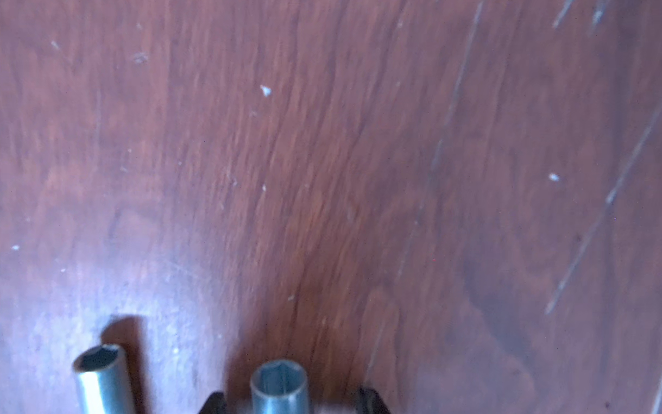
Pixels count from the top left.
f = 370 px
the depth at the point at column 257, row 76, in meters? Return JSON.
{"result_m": 0.078}
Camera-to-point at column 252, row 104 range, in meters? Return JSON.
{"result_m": 0.080}
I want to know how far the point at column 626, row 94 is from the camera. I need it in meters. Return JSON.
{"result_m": 0.083}
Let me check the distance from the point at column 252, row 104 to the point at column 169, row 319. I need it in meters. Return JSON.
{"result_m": 0.054}
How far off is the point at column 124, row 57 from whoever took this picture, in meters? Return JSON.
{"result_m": 0.076}
